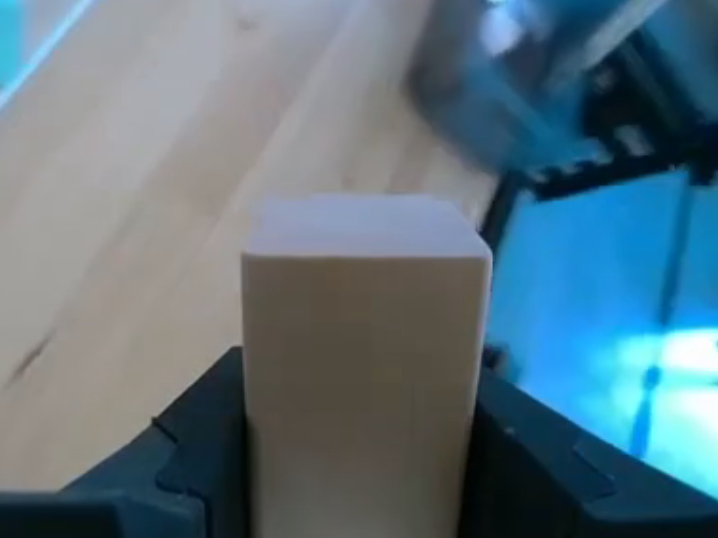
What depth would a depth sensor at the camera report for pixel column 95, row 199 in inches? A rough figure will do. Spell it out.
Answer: Twelve inches
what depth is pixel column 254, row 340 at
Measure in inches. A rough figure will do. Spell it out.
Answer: Three inches
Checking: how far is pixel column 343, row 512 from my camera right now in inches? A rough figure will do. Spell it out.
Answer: Three inches
